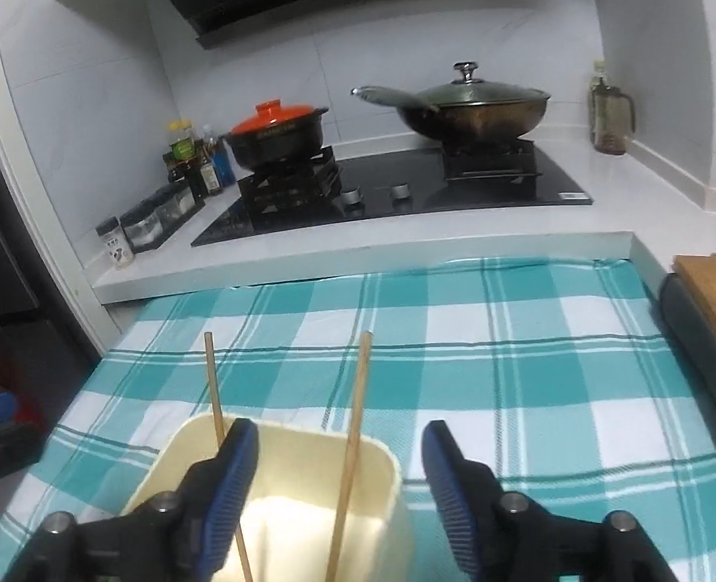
What distance separates point [76, 264] from the camera?
Answer:
Approx. 66.8 cm
What's the camera's distance to point [493, 247]?
Answer:
Approx. 52.4 cm
distance from point [263, 571] to point [260, 571]?
Answer:
Approx. 0.3 cm
Out of point [260, 571] and point [490, 149], which one is the farther away?
Answer:
Point [490, 149]
Looking at this photo, is point [263, 571] farther from the camera than point [611, 223]?
Answer:
No
How far does the camera sit from point [42, 156]?
Answer:
Approx. 56.7 cm
